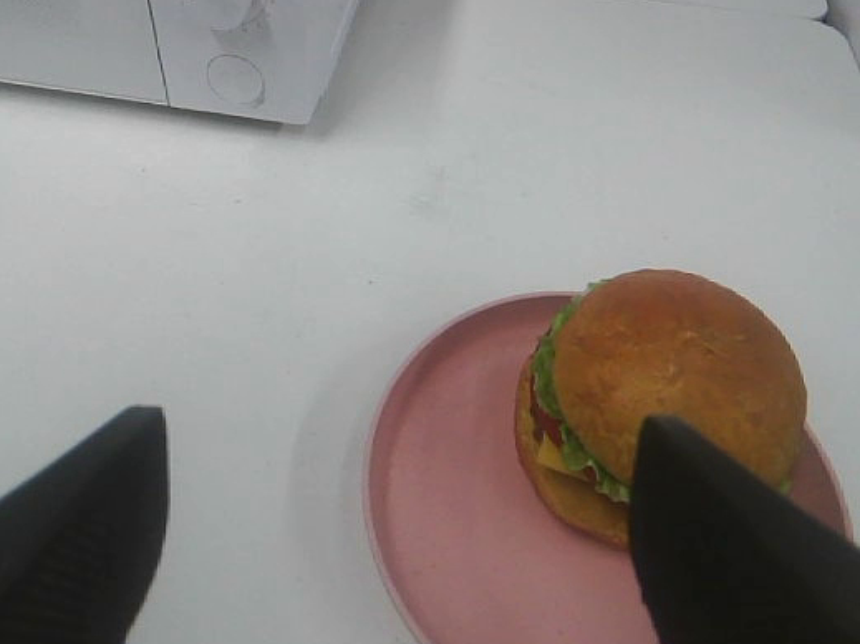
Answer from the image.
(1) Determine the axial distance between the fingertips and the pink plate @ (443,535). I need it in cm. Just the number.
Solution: 18.7
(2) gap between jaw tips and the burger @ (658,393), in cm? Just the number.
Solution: 19.0
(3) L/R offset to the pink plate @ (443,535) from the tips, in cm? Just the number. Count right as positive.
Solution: 1.8
